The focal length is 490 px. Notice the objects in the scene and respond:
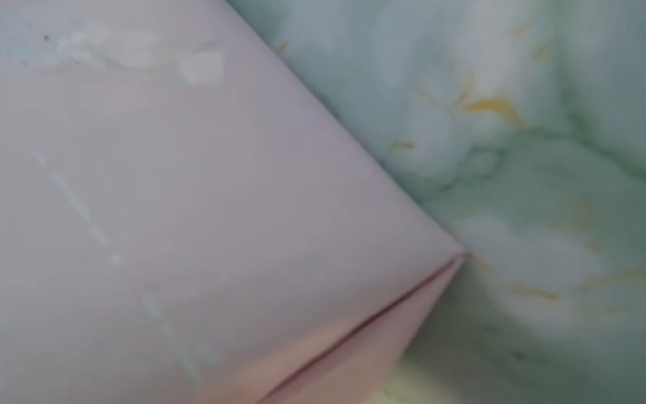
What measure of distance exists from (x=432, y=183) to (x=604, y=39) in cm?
3.3

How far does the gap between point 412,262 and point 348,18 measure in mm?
45

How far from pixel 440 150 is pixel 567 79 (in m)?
0.023

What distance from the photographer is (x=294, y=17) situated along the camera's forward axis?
108 mm

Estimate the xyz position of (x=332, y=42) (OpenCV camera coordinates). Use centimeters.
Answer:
(0.1, -3.1, 10.0)

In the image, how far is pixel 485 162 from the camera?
0.081 m

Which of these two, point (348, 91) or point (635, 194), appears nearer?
point (635, 194)

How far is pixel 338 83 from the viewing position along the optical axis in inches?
4.02

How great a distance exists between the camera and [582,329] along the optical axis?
7.7 centimetres

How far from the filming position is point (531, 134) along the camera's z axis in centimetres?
7.4

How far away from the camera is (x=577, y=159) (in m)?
0.070

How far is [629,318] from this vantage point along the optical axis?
7.1 cm

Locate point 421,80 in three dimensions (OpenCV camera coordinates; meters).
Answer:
(0.016, -0.019, 0.086)

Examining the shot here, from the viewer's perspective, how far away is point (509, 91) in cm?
7.5

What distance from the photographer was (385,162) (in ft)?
0.322

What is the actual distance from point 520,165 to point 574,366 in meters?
0.029

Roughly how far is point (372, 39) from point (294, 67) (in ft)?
0.083

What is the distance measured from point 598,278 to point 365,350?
39 millimetres

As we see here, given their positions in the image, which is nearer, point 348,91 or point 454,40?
point 454,40

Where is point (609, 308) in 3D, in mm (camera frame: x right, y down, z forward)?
(37, 13, 73)
